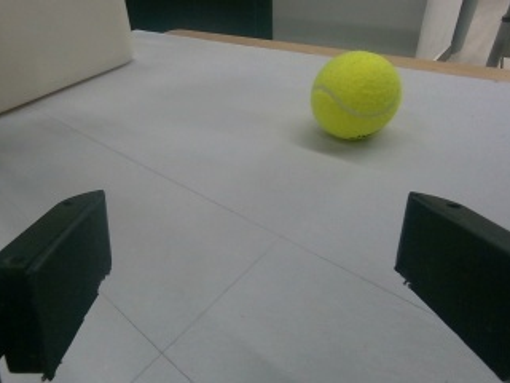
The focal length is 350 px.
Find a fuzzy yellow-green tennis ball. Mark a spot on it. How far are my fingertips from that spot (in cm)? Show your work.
Where the fingertips would meet: pixel (248, 211), depth: about 11.2 cm
Fuzzy yellow-green tennis ball: pixel (356, 91), depth: about 24.3 cm
Forward = object depth - fingertip depth = 24.3 - 11.2 = 13.1 cm
Right of the fingertips: about 8.6 cm
Down from the fingertips: about -7.6 cm
Distance = sqrt(forward^2 + right^2 + down^2) = sqrt(13.1^2 + 8.6^2 + (-7.6)^2) = 17.4 cm
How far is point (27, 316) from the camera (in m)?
0.065
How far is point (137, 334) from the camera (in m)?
0.165
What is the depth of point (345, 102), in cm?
24.8
